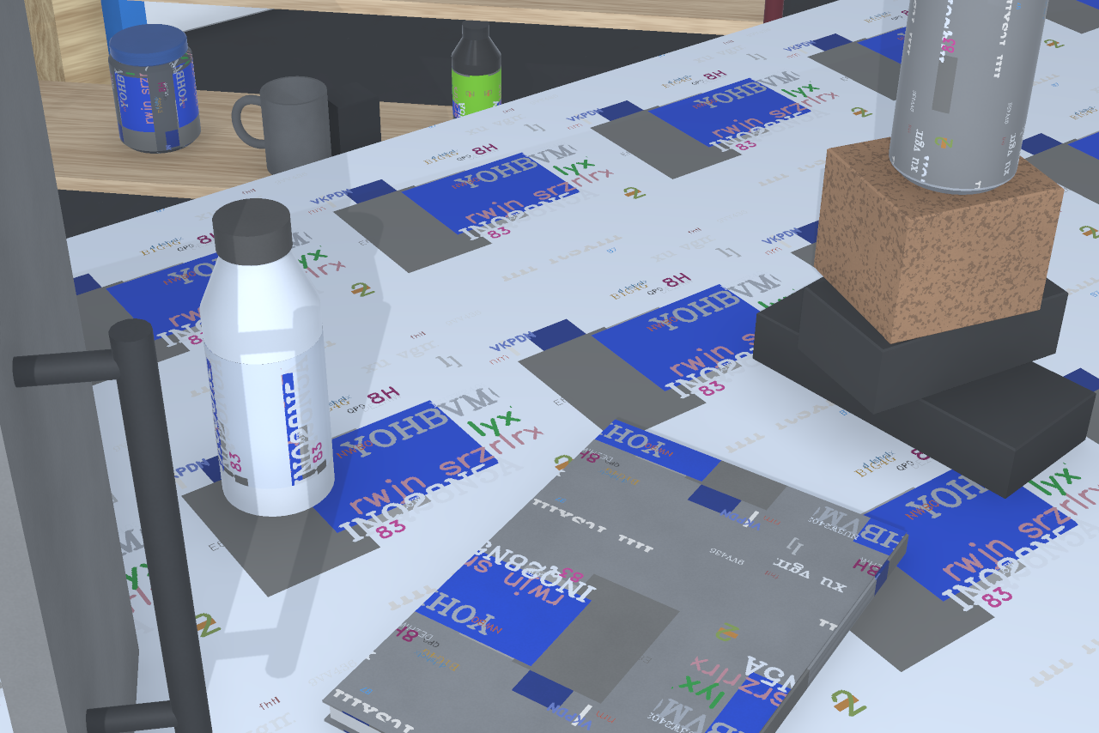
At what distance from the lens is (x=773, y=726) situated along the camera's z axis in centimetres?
61.5

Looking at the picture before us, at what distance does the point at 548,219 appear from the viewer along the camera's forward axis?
0.925m

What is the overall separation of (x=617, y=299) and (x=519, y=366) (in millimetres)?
77

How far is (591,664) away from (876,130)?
49.1 centimetres

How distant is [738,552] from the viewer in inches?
26.97

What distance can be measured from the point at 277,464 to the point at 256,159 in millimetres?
1200

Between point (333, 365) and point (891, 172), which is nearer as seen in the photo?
point (891, 172)

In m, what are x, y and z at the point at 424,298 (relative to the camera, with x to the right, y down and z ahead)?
(-0.063, -0.034, 0.858)

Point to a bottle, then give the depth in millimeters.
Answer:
(266, 365), 674 millimeters

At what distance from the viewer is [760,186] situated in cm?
95.7

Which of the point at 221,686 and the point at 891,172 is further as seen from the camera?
the point at 891,172

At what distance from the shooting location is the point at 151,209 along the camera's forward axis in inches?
88.01

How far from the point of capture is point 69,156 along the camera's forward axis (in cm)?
185.4

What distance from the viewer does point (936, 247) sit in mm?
697

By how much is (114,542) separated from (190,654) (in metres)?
0.122

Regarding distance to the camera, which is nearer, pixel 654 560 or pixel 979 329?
pixel 654 560

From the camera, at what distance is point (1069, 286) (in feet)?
2.865

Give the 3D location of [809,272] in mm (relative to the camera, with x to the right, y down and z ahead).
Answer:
(134, -49, 882)
